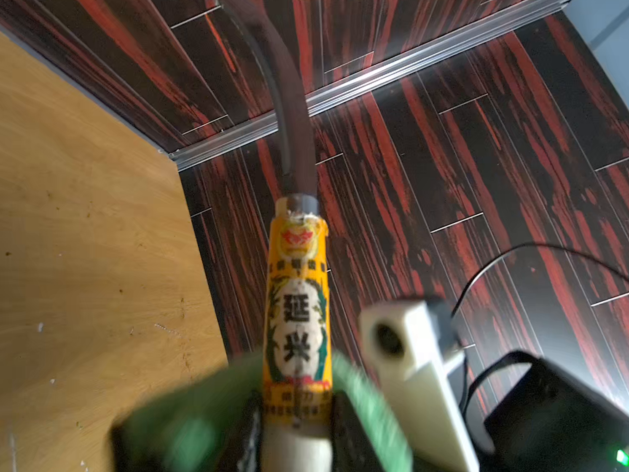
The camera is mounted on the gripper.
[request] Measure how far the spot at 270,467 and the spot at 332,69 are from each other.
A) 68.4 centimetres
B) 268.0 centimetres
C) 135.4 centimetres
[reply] A)
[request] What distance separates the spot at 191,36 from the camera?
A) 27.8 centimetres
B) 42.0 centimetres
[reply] B)
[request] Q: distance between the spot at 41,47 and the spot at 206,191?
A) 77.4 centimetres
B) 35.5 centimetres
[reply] B)
